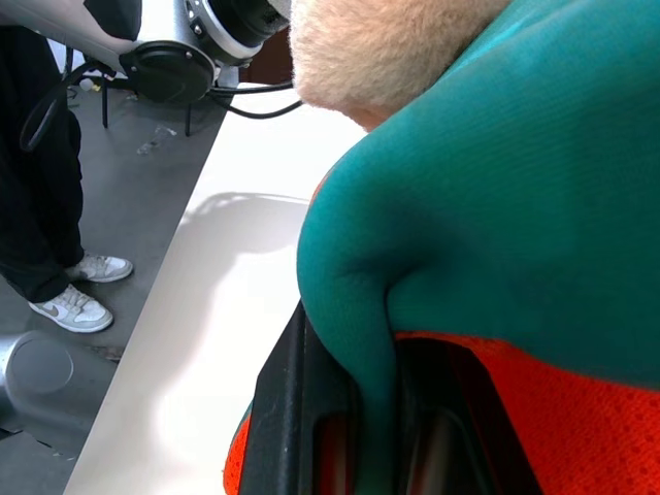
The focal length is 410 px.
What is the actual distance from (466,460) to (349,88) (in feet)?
0.21

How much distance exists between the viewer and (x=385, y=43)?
0.07 metres

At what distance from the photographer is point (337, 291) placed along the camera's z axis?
6.0 centimetres

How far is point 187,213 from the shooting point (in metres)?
0.41

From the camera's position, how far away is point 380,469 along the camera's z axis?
6.6 cm

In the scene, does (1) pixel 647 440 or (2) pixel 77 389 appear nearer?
(1) pixel 647 440

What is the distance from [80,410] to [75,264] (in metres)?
0.79

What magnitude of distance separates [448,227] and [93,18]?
0.29 m

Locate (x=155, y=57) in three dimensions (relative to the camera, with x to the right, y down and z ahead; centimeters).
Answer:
(-11.1, -12.5, 26.3)

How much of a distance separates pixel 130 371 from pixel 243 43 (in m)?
0.26

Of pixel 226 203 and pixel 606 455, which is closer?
pixel 606 455

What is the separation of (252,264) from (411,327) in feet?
1.02

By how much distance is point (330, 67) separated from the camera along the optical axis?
7.6 centimetres

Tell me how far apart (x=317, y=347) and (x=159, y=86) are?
28.1 cm

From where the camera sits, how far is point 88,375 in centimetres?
34.4

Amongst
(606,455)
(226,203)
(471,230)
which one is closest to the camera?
(471,230)

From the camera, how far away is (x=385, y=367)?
62 millimetres

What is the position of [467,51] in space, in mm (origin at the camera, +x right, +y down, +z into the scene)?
(23, -32, 65)

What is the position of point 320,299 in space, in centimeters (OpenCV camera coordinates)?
(-0.1, 0.8, 6.1)

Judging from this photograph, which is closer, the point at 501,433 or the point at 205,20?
the point at 501,433

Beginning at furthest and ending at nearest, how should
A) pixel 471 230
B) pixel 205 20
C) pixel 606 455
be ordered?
pixel 205 20, pixel 606 455, pixel 471 230

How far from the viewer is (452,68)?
63 mm

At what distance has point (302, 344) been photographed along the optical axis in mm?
66
